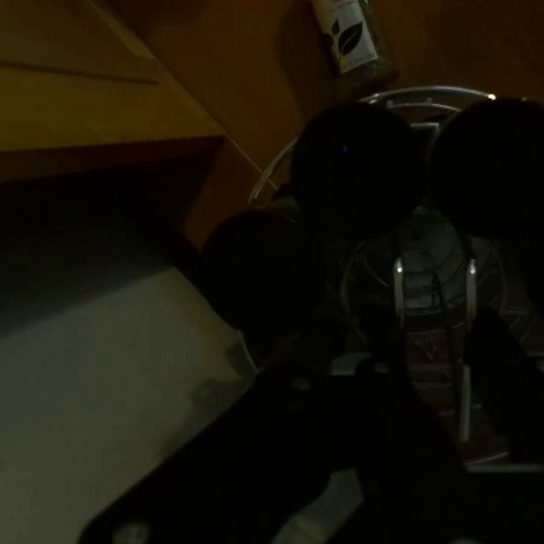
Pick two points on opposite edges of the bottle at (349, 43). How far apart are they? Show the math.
Actual size: about 3.7 cm
Edges: (329, 50), (382, 34)
Size in pixels = sqrt((382 - 329)^2 + (50 - 34)^2) = 55 px
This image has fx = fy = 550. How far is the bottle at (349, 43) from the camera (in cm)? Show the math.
Depth = focal length * actual size / size in pixels = 550 * 3.7 / 55 = 37.0 cm
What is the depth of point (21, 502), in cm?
23.5
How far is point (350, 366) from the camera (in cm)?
13.3
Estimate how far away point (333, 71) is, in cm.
37.1
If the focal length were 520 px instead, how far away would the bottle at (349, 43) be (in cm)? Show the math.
Depth = focal length * actual size / size in pixels = 520 * 3.7 / 55 = 35.0 cm
